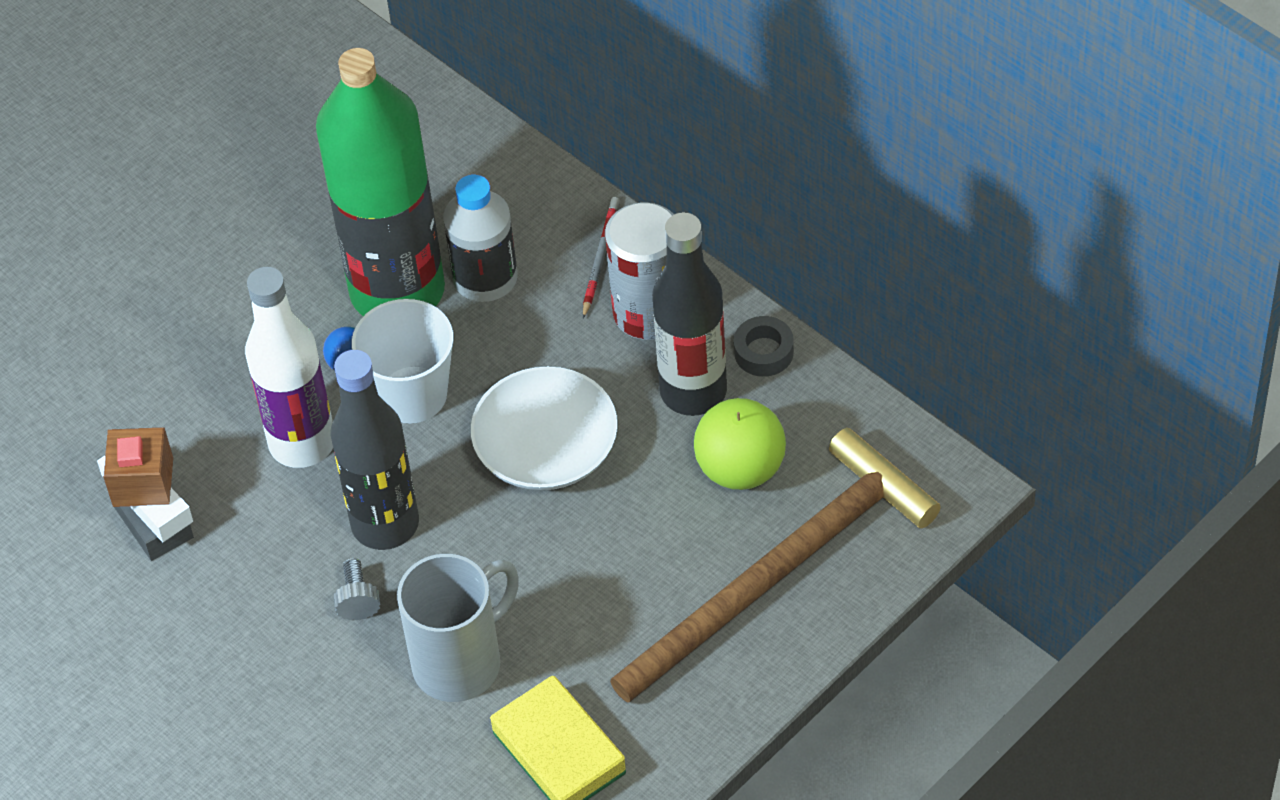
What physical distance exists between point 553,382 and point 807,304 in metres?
0.81

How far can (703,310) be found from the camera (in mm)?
2871

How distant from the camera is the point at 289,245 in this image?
3121 millimetres

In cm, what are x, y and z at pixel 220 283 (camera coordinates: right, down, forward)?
(-38.4, -10.7, 309.9)

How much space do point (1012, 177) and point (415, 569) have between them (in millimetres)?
816

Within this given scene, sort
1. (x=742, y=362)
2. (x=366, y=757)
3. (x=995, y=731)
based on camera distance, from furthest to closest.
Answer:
1. (x=742, y=362)
2. (x=366, y=757)
3. (x=995, y=731)

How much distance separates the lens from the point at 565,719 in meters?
2.78

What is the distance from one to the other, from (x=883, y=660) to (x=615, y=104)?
2.314ft

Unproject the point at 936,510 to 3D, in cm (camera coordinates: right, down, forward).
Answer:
(25.4, 9.5, 290.1)

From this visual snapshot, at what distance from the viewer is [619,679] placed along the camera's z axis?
280.5cm

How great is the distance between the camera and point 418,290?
303.2 centimetres

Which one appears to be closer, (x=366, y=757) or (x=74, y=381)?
(x=366, y=757)

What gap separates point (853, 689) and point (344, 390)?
1246 millimetres

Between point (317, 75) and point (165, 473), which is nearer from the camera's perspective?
point (165, 473)

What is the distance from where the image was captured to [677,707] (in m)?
2.82

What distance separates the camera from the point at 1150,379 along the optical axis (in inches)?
130.92

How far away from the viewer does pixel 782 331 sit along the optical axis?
9.881 feet
